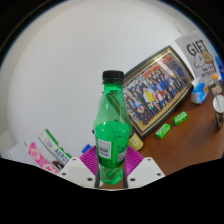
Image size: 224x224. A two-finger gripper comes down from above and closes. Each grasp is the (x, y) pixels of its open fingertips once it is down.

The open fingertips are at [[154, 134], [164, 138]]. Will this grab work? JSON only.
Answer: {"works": true}

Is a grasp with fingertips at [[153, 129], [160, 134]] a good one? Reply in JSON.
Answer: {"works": false, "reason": "finger_hits_object"}

